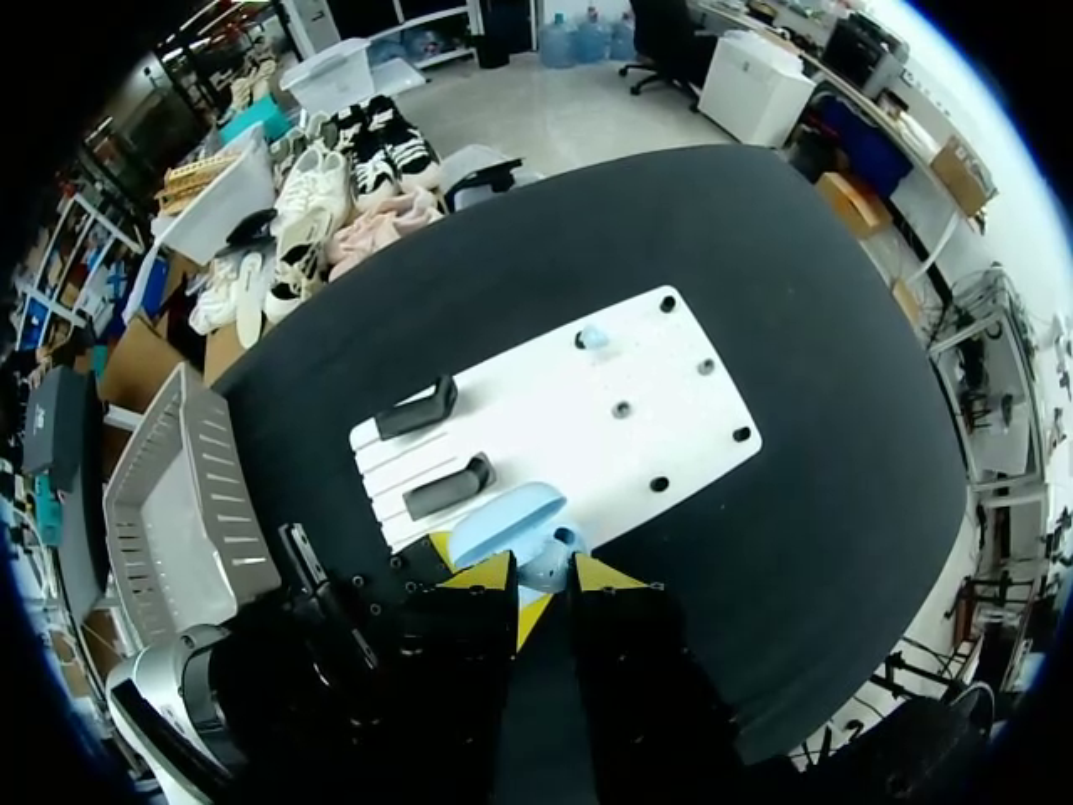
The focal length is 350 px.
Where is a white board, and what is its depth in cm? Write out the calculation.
Position in the image: (539, 406)
Edges: (506, 352), (602, 544)
Span in pixels = √((602 - 506)² + (544 - 352)²) = 215 px
Physical span ≈ 15.9 cm
Distance from the camera = focal length · physical span / span in pixels = 350 · 15.9 / 215 = 25.9 cm
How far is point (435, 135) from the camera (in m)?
1.406
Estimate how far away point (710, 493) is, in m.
0.251
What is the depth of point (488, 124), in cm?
140.4
